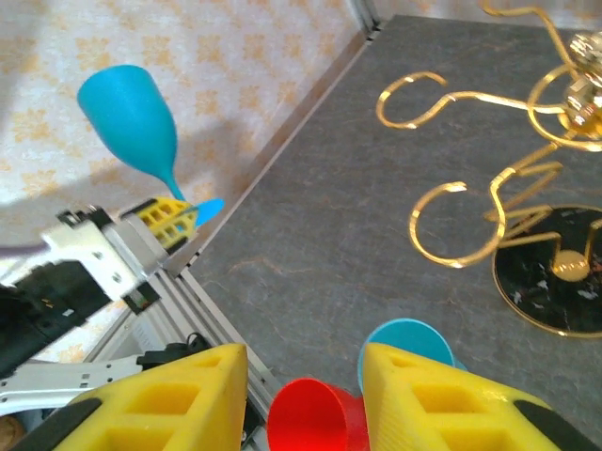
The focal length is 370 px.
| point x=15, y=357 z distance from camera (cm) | 27 |
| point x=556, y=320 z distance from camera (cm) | 39 |
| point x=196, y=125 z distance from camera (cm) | 70 |
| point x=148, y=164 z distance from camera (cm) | 38 |
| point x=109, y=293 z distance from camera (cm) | 27 |
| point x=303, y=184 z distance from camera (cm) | 69 |
